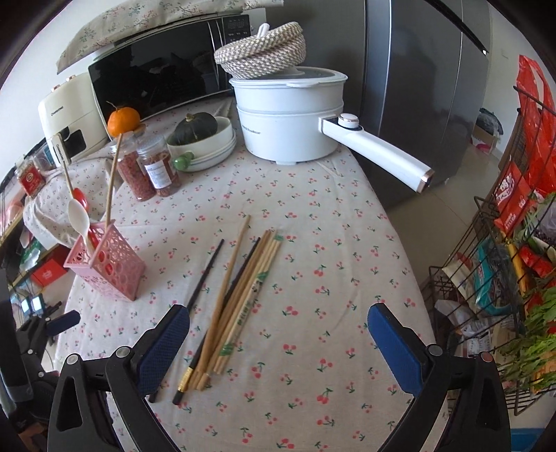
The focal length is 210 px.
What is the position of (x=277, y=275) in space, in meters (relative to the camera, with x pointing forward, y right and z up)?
(0.270, -0.002, -0.039)

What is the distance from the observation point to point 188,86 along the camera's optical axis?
42.2cm

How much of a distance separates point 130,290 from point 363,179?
1.445ft

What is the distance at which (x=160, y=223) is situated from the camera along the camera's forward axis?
1.119 ft

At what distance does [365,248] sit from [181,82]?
23.33 inches

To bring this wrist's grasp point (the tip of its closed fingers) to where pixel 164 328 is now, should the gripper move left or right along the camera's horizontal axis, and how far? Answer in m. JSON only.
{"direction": "left", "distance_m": 0.053}

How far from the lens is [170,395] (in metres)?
0.176

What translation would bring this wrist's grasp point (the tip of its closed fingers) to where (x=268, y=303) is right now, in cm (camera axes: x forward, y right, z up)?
(11.9, -1.5, -3.3)

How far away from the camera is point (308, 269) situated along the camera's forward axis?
10.73 inches

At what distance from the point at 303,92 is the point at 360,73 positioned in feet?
0.766

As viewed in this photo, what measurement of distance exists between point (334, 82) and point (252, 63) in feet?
0.458

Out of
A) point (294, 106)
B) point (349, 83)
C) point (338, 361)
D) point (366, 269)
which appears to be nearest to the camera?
point (338, 361)

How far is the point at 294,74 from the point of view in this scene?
1.016ft

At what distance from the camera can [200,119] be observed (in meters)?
0.375

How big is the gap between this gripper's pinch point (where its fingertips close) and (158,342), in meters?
0.077

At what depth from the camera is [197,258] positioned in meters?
0.295

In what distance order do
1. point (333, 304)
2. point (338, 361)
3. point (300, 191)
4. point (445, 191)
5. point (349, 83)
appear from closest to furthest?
point (338, 361)
point (333, 304)
point (300, 191)
point (349, 83)
point (445, 191)

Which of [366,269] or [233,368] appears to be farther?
[366,269]

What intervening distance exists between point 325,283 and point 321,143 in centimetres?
27.1

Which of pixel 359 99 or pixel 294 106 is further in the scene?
pixel 359 99

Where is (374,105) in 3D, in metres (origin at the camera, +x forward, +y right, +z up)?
(0.384, 0.220, 0.322)

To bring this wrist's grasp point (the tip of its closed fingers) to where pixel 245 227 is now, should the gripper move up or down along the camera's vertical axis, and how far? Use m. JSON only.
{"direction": "up", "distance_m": 0.063}

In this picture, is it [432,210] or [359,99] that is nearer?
[359,99]

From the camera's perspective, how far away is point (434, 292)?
12.85 inches

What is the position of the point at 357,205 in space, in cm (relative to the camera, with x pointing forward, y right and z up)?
(33.7, 13.0, 6.5)

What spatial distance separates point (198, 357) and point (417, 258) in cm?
70.3

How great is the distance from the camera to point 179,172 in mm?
434
